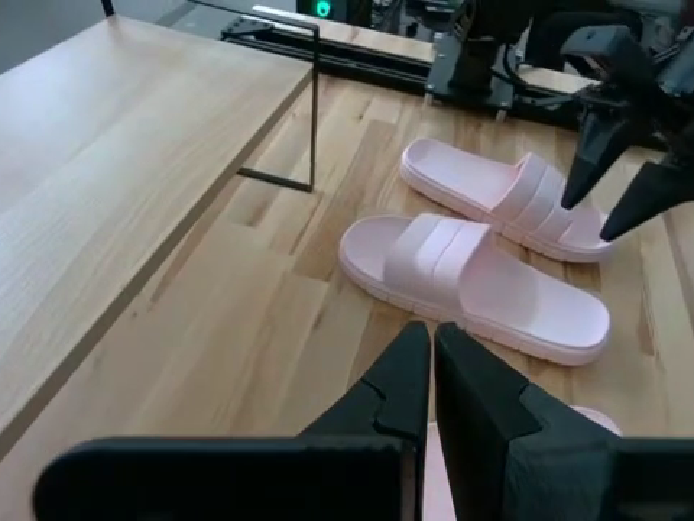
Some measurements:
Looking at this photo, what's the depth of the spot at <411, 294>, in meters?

0.427 meters

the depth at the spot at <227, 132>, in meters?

0.343 meters

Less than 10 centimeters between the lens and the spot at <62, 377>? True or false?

False

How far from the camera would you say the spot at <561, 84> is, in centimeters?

69.1 centimeters

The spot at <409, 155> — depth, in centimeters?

53.4 centimeters

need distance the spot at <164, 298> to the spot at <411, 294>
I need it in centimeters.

21.6 centimeters

